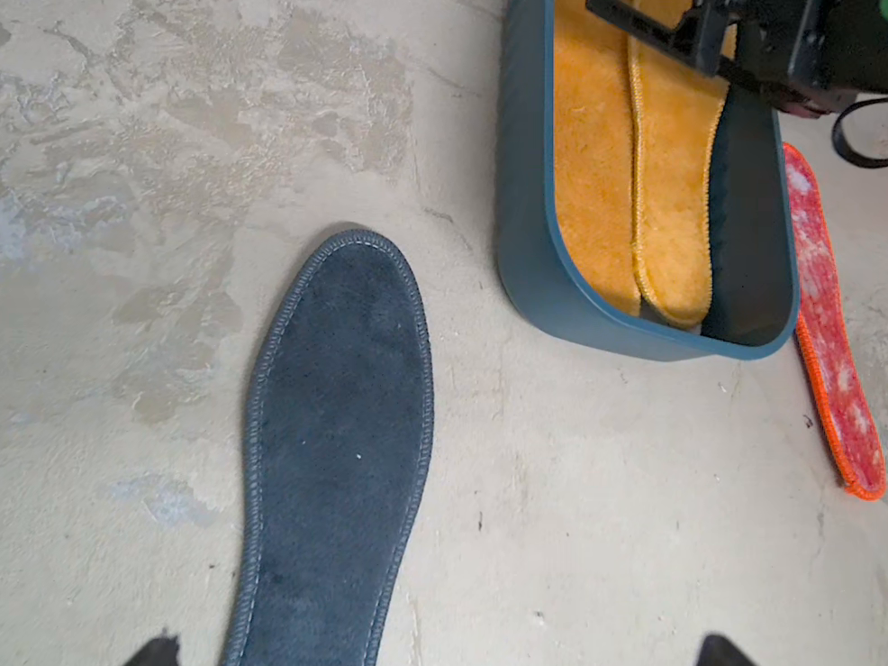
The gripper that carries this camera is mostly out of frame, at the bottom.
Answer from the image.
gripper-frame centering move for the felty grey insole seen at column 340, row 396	Left: 4.4 centimetres and down: 5.8 centimetres.
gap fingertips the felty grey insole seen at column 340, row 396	17.3 centimetres.
